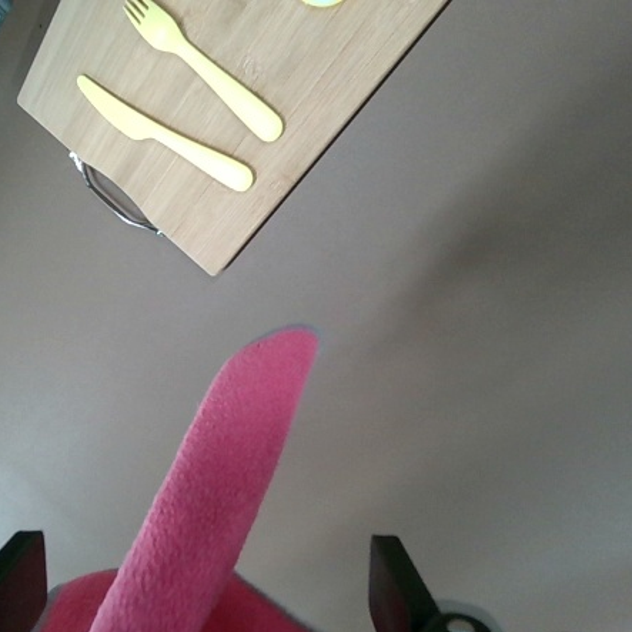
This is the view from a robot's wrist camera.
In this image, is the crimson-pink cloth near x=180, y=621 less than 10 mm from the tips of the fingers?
no
